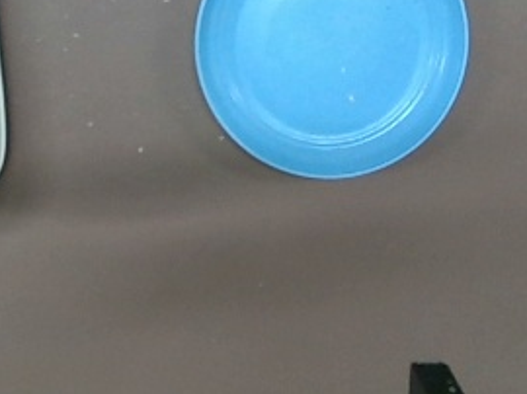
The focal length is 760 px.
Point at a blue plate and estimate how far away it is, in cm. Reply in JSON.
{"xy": [332, 26], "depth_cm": 56.3}
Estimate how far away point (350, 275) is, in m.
0.60
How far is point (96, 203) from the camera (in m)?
0.59
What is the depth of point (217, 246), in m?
0.59
